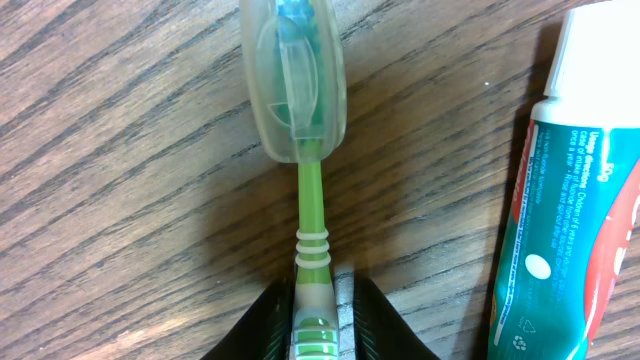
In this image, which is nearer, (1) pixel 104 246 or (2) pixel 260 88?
(2) pixel 260 88

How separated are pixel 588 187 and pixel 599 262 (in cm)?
1.8

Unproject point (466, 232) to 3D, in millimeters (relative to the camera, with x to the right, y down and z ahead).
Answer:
(43, 15, 93)

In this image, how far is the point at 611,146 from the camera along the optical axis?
6.3 centimetres

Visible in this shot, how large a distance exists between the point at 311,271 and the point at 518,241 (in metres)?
0.054

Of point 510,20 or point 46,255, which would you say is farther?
point 46,255

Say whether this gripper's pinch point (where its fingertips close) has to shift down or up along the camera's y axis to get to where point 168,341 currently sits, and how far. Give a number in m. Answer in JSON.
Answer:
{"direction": "down", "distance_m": 0.020}

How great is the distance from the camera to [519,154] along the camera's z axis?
0.281 ft

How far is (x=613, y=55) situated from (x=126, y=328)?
14.8cm

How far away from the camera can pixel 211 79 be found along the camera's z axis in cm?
8.4

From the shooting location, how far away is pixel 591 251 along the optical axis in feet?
0.230

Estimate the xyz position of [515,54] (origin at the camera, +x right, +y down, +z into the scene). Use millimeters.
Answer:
(49, -31, 79)

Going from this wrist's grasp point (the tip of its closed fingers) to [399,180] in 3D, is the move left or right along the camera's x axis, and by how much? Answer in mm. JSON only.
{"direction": "right", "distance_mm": 23}

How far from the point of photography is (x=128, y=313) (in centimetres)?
10.6

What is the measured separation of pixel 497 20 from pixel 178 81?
81 millimetres

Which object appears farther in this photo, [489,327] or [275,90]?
[489,327]

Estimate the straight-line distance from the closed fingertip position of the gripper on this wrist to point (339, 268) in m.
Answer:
0.011

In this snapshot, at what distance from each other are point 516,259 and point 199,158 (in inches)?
3.49

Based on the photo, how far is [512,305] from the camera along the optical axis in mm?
86

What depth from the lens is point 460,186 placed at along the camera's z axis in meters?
0.089

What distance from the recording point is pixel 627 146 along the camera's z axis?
63 millimetres

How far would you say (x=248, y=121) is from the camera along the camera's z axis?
0.087 meters

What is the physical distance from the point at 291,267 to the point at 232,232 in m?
0.021

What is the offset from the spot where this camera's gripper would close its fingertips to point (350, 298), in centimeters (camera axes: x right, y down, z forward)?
(1.1, 0.2, 0.6)

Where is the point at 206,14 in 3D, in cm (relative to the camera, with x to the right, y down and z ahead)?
(-2.7, -4.1, 8.0)
